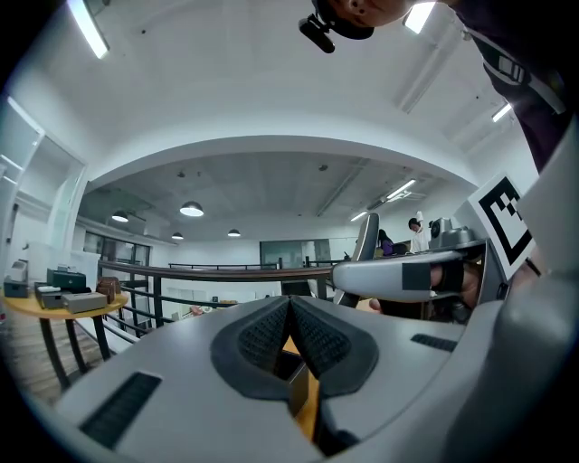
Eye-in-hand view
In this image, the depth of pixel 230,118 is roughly 1.22 m.
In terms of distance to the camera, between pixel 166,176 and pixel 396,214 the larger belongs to pixel 396,214.
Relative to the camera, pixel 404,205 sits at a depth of 4.83 m.
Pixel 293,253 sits 5.64 m from the camera.
